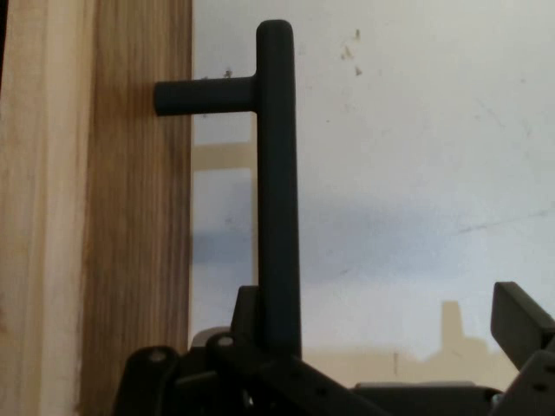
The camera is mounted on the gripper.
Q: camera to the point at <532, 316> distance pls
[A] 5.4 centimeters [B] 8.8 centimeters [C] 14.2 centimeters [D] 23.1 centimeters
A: [C] 14.2 centimeters
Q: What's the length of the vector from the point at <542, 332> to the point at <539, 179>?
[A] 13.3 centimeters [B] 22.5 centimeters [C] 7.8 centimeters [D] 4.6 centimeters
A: [A] 13.3 centimeters
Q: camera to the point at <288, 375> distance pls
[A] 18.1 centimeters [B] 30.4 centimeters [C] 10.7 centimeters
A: [C] 10.7 centimeters
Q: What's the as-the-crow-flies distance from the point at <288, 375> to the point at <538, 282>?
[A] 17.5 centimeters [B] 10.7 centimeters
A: [A] 17.5 centimeters
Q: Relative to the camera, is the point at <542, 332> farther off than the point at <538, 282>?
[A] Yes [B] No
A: [B] No
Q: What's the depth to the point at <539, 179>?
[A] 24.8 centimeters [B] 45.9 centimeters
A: [A] 24.8 centimeters
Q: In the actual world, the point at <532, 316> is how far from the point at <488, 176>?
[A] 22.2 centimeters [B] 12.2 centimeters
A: [B] 12.2 centimeters
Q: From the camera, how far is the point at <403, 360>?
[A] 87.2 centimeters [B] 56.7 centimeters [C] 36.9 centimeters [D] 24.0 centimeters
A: [D] 24.0 centimeters
